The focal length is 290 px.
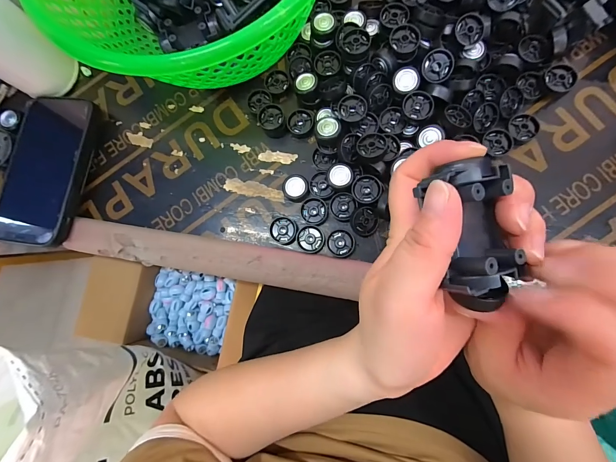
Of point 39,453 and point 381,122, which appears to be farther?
point 39,453

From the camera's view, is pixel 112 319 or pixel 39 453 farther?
pixel 112 319

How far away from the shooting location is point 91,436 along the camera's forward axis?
0.51 metres

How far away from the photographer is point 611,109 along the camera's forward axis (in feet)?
0.83

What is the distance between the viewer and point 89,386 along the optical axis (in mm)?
445

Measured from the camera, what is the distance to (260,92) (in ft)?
0.93

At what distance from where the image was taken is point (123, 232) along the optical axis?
27.7 cm

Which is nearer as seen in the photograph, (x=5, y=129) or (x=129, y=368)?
(x=5, y=129)

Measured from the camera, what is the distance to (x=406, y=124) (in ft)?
0.84

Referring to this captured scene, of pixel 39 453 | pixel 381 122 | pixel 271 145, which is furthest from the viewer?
pixel 39 453

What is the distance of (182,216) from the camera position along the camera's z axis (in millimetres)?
283

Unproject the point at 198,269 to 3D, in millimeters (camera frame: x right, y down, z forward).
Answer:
(-98, 35, 263)

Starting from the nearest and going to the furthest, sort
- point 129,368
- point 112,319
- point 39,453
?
point 39,453 → point 129,368 → point 112,319

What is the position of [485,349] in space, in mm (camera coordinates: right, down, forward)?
(94, 63, 156)

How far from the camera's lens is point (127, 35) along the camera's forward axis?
0.29 meters

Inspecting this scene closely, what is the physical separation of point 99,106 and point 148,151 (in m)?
0.08

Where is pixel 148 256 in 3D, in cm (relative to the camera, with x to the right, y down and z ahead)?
(-15.0, 2.4, 27.6)

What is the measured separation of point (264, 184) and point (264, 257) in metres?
0.07

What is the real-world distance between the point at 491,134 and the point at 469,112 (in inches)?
1.18

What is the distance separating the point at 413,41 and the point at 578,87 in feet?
0.50

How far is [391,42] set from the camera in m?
0.25

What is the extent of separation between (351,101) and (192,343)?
34.18 inches

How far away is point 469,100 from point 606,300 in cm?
20.2
